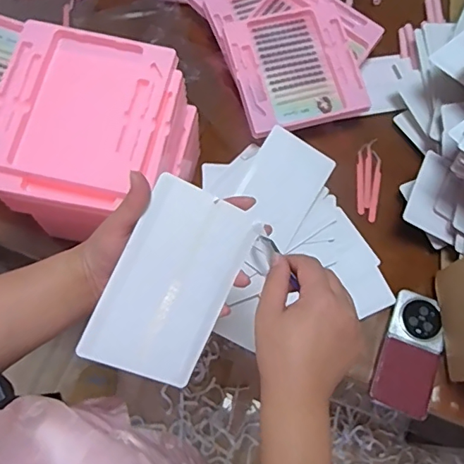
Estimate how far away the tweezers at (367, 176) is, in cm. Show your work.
Edge pixels: (370, 141), (370, 222)
Physical size parallel to the image plane ≈ 12.8 cm
Apparent size = 222 − 141 = 81 px
Focal length ≈ 500 px
Depth = focal length × physical size / apparent size = 500 × 12.8 / 81 = 79.0 cm
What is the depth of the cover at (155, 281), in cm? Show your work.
Edge pixels: (212, 195), (128, 372)
Physical size parallel to the image plane ≈ 17.8 cm
Apparent size = √((212 − 128)² + (372 − 195)²) = 196 px
Depth = focal length × physical size / apparent size = 500 × 17.8 / 196 = 45.4 cm
